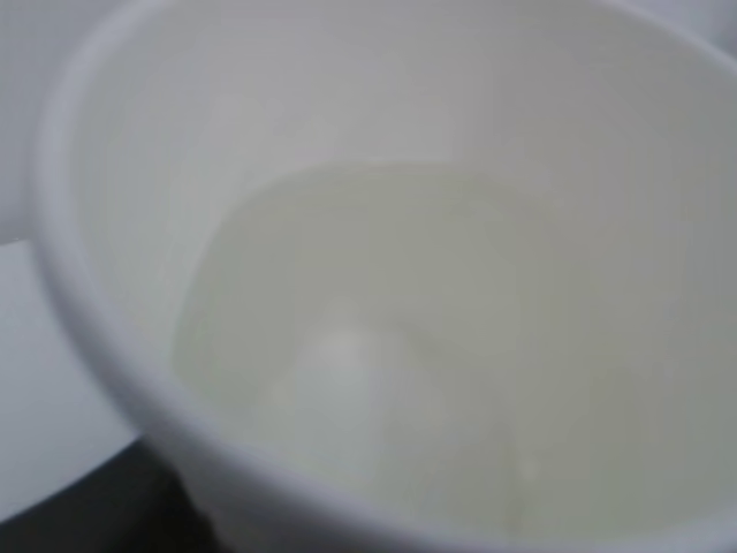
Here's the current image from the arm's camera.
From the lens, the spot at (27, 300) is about 9.6 inches away.
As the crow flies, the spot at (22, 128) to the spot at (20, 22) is 1.9 inches.
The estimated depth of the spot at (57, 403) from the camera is 8.0 inches.
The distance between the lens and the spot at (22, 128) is 10.5 inches.
